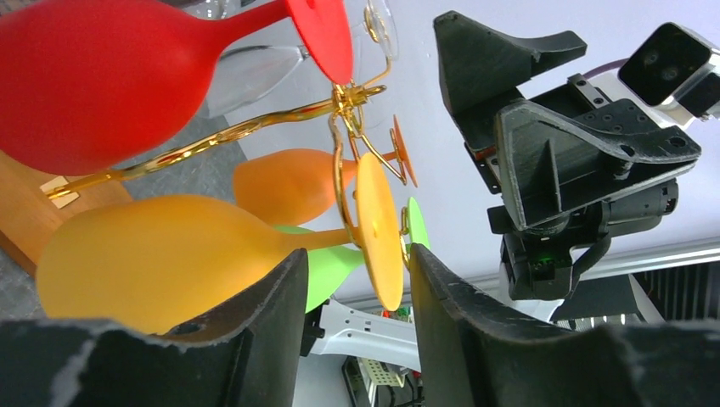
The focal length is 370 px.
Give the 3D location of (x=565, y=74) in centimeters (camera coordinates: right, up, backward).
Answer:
(31.2, 20.5, -57.0)

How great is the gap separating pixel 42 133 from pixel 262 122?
148 mm

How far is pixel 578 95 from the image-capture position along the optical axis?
0.25 meters

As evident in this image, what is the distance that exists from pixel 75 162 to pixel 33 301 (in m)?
0.22

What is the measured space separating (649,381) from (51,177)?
444 mm

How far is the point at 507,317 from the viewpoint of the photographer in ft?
0.24

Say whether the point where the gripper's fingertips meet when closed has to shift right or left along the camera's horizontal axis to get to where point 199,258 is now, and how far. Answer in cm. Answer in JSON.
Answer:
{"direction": "left", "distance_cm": 8.0}

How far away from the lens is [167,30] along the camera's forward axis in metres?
0.16

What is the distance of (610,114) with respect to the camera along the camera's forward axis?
230mm

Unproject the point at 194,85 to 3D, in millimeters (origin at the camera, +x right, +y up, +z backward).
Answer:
(-84, 59, -179)

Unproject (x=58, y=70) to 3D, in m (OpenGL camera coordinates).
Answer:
(-0.129, 0.056, -0.153)

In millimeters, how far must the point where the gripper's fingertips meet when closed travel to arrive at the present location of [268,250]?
66

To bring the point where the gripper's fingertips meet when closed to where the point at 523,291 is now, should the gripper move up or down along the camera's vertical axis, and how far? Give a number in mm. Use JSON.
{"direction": "down", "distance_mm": 67}

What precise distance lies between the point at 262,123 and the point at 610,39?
1.795 feet

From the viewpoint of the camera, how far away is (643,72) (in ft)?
0.81

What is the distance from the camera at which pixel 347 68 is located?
171mm

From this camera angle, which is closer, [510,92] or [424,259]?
[424,259]

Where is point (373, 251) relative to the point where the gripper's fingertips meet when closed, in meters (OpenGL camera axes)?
(0.005, -0.003, -0.020)

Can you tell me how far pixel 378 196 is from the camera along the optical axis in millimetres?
189

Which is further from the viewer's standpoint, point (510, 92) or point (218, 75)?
point (218, 75)

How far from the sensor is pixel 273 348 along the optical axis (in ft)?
0.26

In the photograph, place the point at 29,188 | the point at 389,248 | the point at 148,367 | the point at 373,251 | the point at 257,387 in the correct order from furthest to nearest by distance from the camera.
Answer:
the point at 29,188 > the point at 389,248 > the point at 373,251 > the point at 257,387 > the point at 148,367

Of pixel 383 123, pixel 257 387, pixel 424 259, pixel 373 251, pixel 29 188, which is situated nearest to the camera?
pixel 257 387

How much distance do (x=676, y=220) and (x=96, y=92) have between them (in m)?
0.87

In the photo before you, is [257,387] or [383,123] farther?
[383,123]

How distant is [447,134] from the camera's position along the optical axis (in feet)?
2.17

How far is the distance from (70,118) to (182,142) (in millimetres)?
394
